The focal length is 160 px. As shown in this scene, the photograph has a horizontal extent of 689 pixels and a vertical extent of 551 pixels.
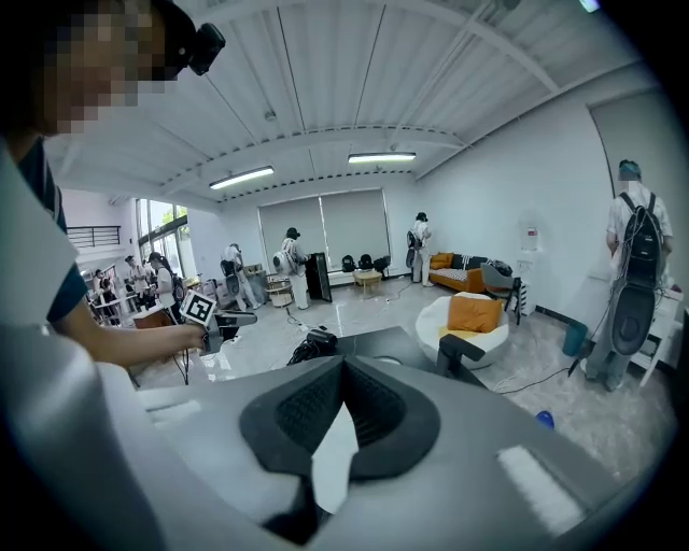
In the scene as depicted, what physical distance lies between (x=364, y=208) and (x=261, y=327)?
12.849 ft

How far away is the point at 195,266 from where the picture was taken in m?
4.140

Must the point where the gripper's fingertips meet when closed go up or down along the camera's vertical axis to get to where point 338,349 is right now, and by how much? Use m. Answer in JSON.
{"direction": "down", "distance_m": 0.274}

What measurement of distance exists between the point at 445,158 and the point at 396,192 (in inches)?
66.04

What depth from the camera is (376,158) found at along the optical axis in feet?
7.926

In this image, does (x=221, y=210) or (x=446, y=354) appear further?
(x=221, y=210)

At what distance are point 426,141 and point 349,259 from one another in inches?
129.70

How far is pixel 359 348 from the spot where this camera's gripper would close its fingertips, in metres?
0.603

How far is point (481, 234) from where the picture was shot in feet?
8.183

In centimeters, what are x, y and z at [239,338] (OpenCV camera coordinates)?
(-170.6, 107.0, 228.2)

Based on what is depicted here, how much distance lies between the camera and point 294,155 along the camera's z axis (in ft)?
8.371

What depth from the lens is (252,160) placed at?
212.8 cm

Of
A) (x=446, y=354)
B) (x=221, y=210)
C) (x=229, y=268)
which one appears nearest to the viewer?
(x=446, y=354)

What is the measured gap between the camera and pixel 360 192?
430.5 cm

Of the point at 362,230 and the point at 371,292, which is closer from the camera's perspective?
the point at 371,292

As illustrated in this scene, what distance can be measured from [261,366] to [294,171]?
12.290 feet

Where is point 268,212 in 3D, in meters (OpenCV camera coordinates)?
(-2.128, -1.708, 4.189)

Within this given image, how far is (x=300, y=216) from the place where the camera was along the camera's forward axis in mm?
4296

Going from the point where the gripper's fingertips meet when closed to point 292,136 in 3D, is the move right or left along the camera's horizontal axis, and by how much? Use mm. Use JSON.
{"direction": "left", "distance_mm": 785}

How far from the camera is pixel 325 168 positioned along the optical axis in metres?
3.383

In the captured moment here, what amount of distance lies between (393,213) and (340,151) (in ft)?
7.697

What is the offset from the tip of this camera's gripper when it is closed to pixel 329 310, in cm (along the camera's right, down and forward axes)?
(-26.3, 66.2, 293.7)

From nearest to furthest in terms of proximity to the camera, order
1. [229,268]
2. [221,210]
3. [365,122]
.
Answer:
[365,122] < [229,268] < [221,210]

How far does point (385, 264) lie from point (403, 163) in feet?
8.978

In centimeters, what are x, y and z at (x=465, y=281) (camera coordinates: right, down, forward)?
(205.3, 14.2, 237.4)

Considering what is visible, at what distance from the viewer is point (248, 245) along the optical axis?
4255 millimetres
